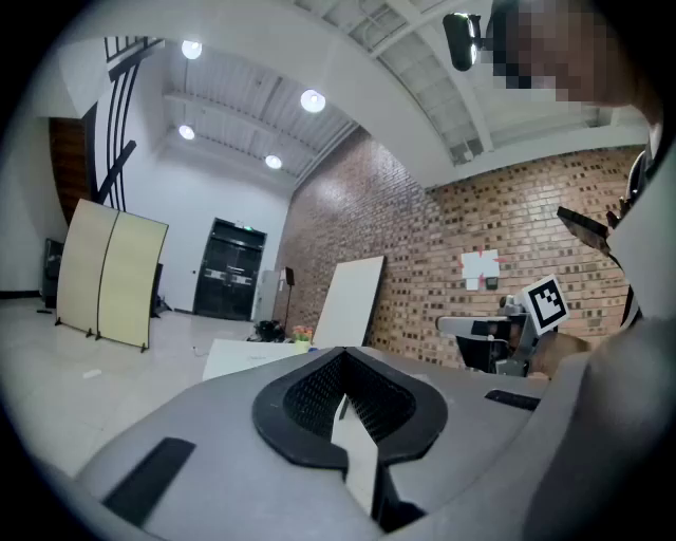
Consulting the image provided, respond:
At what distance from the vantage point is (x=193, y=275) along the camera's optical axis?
155.98 inches

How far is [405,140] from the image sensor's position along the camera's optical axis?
1.05 m

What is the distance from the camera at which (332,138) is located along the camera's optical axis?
13.828 ft

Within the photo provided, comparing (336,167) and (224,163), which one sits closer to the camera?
(336,167)

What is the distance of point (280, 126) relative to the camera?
3.81 m

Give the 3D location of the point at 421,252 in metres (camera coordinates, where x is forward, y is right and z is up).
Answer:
(1.493, 0.804, 0.167)

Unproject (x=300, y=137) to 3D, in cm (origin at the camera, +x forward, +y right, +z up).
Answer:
(425.9, -133.0, 426.3)

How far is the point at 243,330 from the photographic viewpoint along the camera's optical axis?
3863 mm

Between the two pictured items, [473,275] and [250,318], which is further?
[250,318]

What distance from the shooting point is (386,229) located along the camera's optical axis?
192.7cm

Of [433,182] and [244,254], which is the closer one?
[433,182]

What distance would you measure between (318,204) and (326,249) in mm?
1547

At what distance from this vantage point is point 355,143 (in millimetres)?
3125

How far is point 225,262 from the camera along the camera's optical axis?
15.448 ft

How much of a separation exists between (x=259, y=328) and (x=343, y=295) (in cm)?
285.9

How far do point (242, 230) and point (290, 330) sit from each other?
400.5 cm

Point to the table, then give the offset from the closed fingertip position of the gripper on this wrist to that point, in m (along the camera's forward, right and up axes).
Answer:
(238, 354), offset (0.707, -0.645, -0.478)

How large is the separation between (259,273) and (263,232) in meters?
1.50
